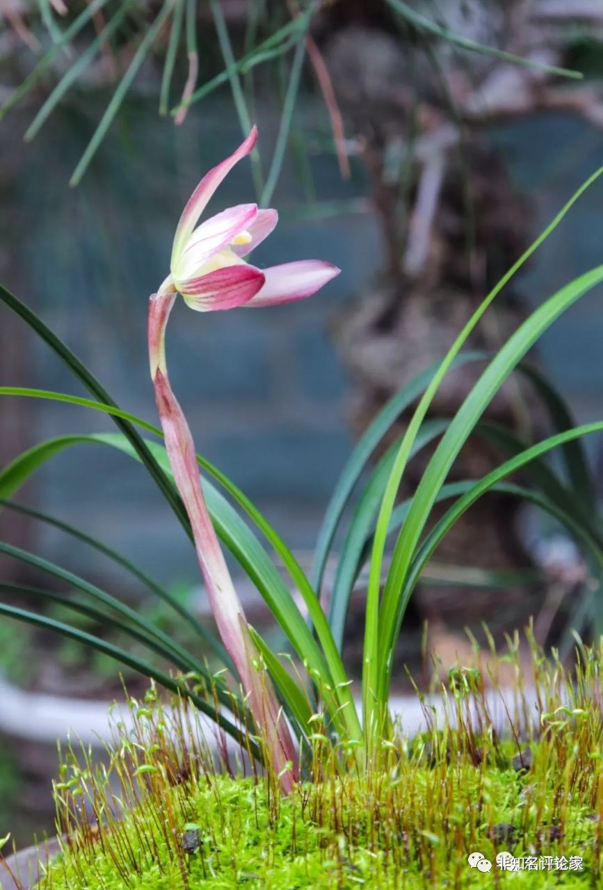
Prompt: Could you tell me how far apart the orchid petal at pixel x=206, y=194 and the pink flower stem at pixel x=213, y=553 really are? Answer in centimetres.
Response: 7.4 cm.

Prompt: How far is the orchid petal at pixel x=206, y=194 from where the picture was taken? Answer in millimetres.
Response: 263 mm.

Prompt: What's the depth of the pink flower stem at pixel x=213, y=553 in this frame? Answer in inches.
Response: 10.9 in.

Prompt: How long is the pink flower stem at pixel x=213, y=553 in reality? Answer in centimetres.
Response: 10.7 cm.

